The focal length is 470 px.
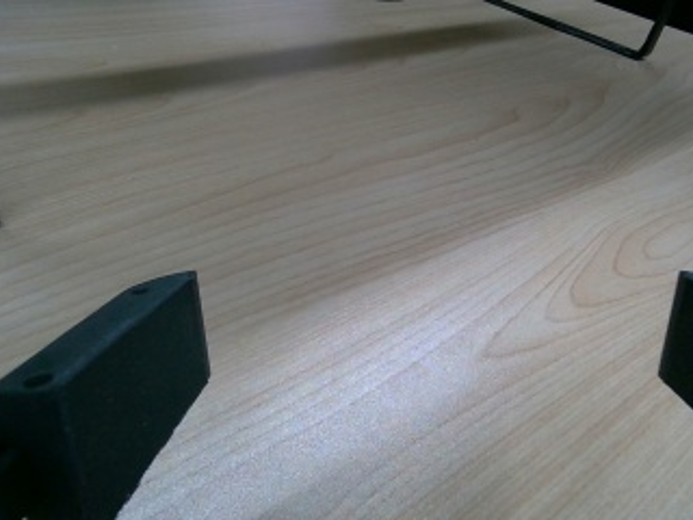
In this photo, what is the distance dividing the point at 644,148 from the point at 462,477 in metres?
0.33

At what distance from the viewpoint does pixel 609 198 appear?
0.31 m

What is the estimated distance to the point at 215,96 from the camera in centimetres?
39.3

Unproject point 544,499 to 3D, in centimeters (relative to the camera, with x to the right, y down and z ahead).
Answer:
(6.9, 8.3, 15.7)

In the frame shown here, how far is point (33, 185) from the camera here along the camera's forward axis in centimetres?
28.8

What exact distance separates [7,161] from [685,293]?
1.168 feet

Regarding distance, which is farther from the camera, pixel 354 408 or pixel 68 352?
pixel 354 408

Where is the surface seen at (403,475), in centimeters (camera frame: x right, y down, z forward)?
(2.0, 7.5, 16.3)

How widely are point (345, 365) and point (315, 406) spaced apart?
2.3cm

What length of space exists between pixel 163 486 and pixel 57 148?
25.2 centimetres

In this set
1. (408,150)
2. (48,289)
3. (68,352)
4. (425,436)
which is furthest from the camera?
(408,150)

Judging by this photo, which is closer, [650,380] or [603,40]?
[650,380]

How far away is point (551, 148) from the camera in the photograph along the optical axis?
1.163 ft

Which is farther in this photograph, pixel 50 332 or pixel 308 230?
pixel 308 230

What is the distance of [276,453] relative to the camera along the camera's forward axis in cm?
16.8

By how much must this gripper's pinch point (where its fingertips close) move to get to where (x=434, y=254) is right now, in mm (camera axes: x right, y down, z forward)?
(29, -11, 142)

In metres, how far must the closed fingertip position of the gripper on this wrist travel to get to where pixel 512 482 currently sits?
0.10

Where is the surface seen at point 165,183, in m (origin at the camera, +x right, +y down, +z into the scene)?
(-0.109, -0.047, 0.296)

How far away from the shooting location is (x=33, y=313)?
21.5 centimetres

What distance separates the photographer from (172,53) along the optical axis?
458 mm

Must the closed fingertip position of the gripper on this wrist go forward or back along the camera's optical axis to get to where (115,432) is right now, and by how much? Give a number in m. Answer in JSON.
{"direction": "back", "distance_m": 0.046}

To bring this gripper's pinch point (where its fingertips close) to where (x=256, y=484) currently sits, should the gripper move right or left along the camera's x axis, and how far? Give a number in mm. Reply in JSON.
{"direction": "left", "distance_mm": 49}

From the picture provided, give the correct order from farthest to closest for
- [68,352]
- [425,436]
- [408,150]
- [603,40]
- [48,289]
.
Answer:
[603,40]
[408,150]
[48,289]
[425,436]
[68,352]

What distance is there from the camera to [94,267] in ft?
0.78

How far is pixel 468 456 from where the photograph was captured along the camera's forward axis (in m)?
0.17

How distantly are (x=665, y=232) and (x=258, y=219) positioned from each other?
0.821 feet

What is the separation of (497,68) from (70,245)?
42.3 cm
